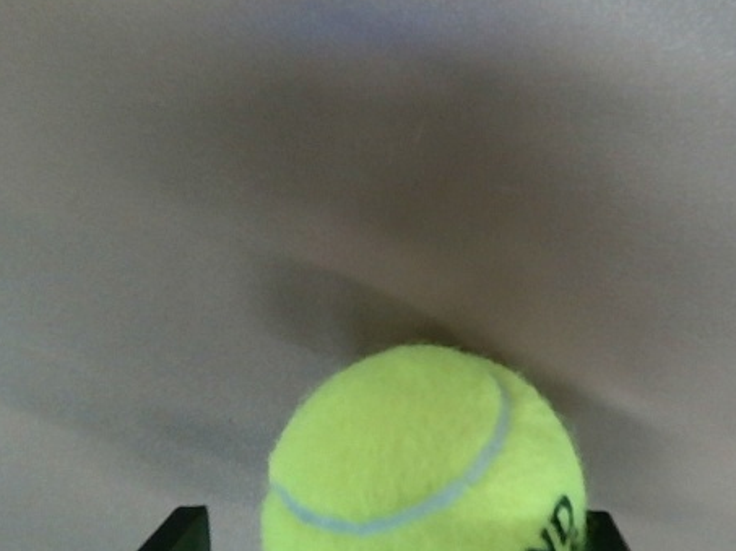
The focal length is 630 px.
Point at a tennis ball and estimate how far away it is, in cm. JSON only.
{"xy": [424, 509], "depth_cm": 11.2}
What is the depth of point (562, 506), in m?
0.122
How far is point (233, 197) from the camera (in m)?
0.143
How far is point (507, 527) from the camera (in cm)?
11.4
